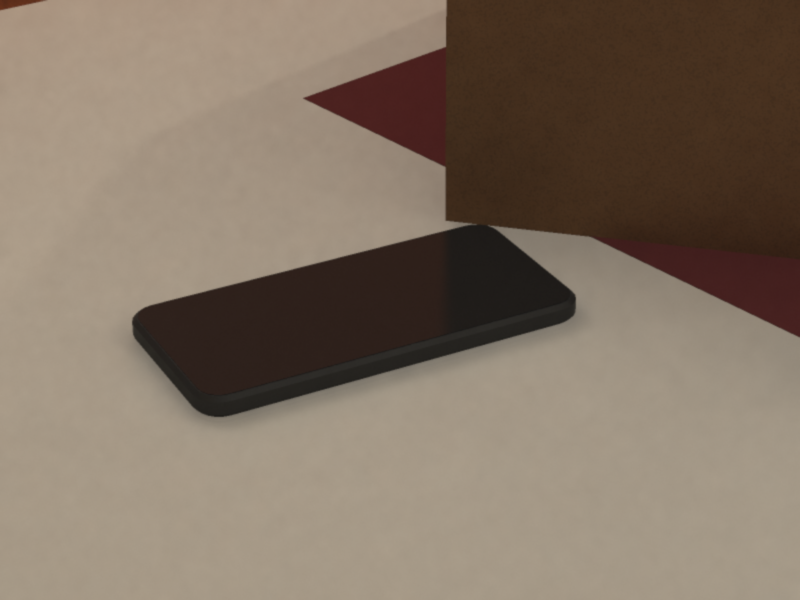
<question>How far is the phone located at (349, 318) away from point (526, 172) (mm)? No need to be exact.</question>
<answer>105 mm.</answer>
<question>How far is point (526, 172) from me, looking through this camera (mm)? No need to be exact.</question>
<answer>836 mm.</answer>
<question>In terms of depth, which comes first from the camera: point (377, 512) or point (433, 248)?</question>
<answer>Point (377, 512).</answer>
<question>Distance of the phone located at (349, 318) from the lens (mm)? No need to be exact.</question>
<answer>773 mm.</answer>
